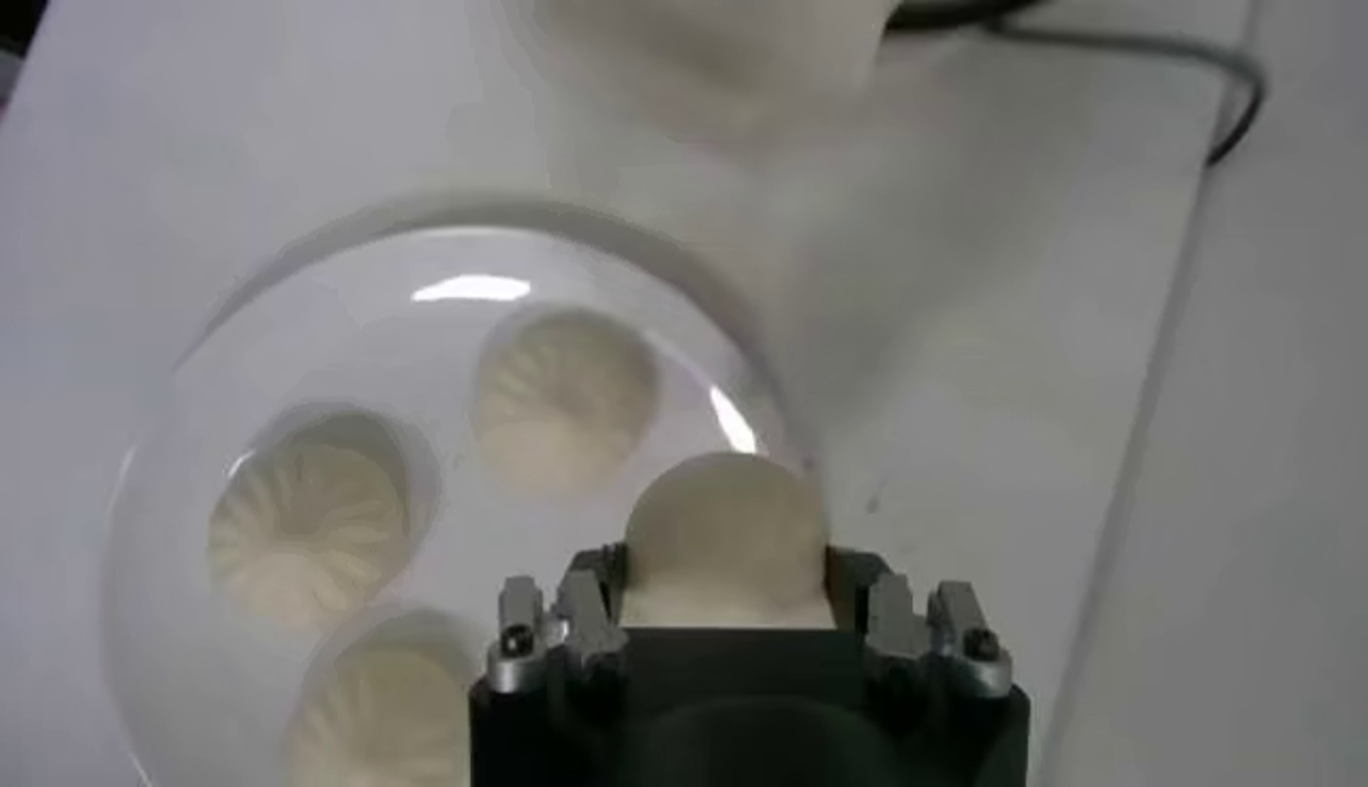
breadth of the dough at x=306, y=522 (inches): 3.6
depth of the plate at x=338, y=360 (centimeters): 34.1
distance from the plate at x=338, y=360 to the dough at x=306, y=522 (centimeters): 8.2
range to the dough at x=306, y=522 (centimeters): 34.4
